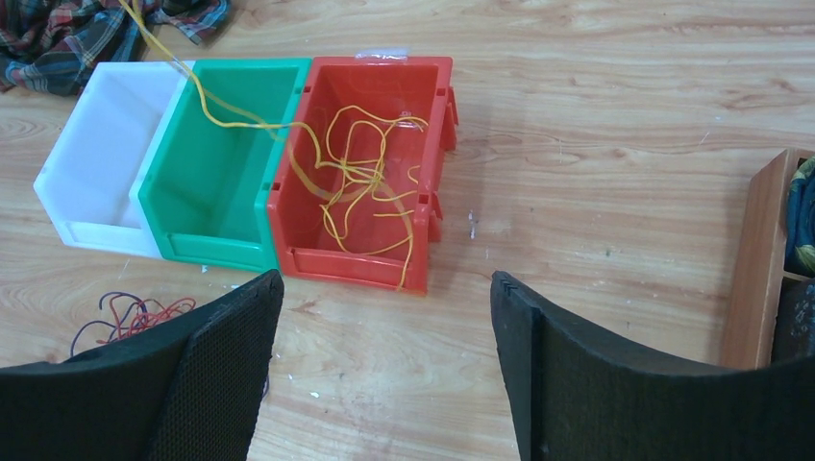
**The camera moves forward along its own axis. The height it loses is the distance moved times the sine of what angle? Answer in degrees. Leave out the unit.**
66

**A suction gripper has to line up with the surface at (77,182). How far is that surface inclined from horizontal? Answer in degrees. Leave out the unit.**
87

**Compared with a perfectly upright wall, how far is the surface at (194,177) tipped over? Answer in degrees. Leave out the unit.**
1

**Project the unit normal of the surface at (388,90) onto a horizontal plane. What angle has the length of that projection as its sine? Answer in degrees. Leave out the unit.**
84

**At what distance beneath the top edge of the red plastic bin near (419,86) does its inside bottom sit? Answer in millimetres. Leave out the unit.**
73

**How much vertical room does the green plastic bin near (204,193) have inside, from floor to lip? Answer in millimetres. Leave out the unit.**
77

